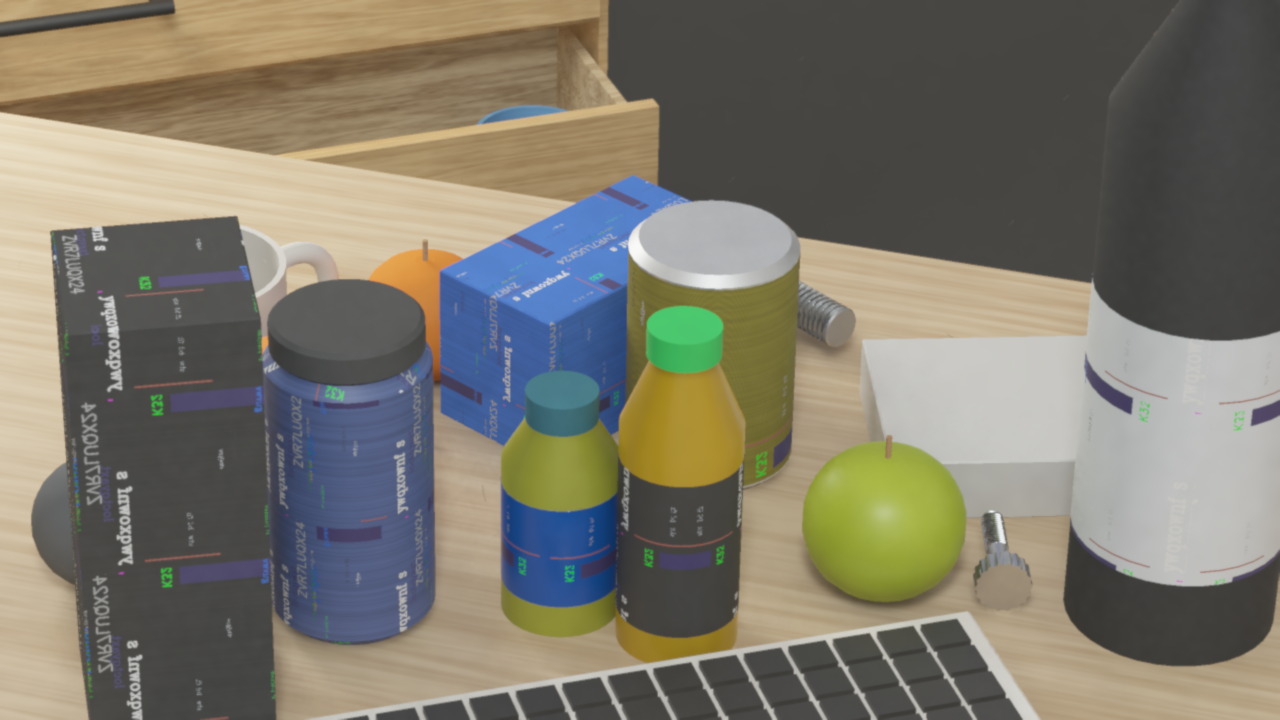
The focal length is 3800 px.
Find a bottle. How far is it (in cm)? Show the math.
Location: (559, 511)
Edge pixels: (560, 371), (560, 636)
Span in the image = 636 - 371 = 265 px
Physical span: about 11.1 cm
Depth = focal length * physical span / span in the image = 3800 * 11.1 / 265 = 159.2 cm
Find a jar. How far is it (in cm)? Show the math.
Location: (350, 461)
Edge pixels: (346, 279), (353, 644)
Span in the image = sqrt((353 - 346)^2 + (644 - 279)^2) = 365 px
Physical span: about 15.0 cm
Depth = focal length * physical span / span in the image = 3800 * 15.0 / 365 = 156.2 cm
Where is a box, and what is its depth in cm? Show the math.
Location: (166, 469)
Edge pixels: (67, 480), (266, 466)
Span in the image = sqrt((266 - 67)^2 + (480 - 466)^2) = 199 px
Physical span: about 7.4 cm
Depth = focal length * physical span / span in the image = 3800 * 7.4 / 199 = 141.3 cm
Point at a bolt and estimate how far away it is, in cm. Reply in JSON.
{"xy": [1000, 568], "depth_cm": 157.5}
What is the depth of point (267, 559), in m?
1.452
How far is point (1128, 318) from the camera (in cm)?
148.7
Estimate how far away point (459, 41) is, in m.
2.843
